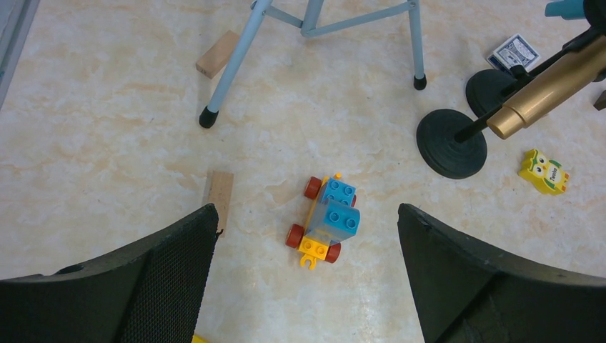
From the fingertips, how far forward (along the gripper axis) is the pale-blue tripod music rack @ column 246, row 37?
23.1 centimeters
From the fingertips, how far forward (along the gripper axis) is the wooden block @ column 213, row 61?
29.9 centimeters
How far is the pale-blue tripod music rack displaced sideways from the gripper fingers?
6.4 centimeters to the left
